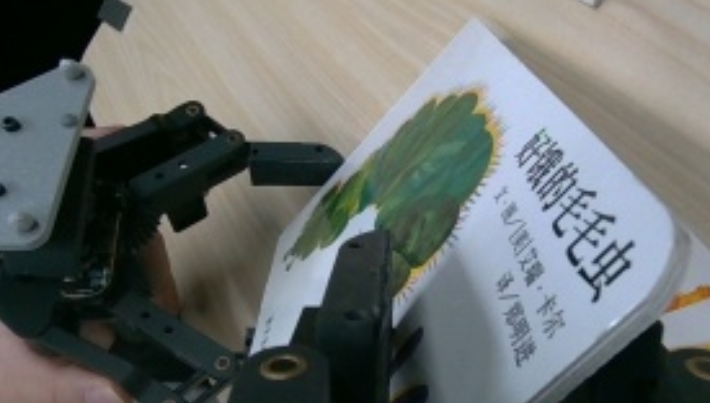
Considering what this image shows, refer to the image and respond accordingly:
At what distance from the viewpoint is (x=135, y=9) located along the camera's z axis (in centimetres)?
45.3

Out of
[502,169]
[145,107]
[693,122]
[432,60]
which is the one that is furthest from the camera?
[145,107]

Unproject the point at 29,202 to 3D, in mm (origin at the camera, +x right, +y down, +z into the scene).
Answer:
(-99, 1, 183)

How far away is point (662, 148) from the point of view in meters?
0.18

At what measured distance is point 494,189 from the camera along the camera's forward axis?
0.406ft

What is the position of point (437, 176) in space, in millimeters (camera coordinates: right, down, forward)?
(25, -7, 169)

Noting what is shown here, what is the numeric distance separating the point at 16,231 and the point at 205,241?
0.487 feet

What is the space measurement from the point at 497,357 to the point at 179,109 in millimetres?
204

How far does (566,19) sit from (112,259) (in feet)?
0.64

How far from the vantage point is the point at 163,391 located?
20.2 centimetres

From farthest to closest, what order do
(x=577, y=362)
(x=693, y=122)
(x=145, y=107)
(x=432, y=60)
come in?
(x=145, y=107) > (x=432, y=60) > (x=693, y=122) > (x=577, y=362)

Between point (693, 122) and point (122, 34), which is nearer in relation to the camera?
point (693, 122)

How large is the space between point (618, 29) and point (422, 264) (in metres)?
0.13

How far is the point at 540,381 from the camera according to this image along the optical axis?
0.236ft

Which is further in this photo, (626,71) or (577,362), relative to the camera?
(626,71)

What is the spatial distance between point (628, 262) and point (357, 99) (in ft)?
0.70

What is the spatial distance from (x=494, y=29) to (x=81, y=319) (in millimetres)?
195

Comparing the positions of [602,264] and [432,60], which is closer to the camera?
[602,264]

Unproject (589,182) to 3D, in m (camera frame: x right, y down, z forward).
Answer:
(0.038, -0.003, 0.087)

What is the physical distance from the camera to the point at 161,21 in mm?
422

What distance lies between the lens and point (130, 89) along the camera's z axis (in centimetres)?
42.8

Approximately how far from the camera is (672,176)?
174 millimetres

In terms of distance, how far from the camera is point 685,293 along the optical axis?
16.3 centimetres
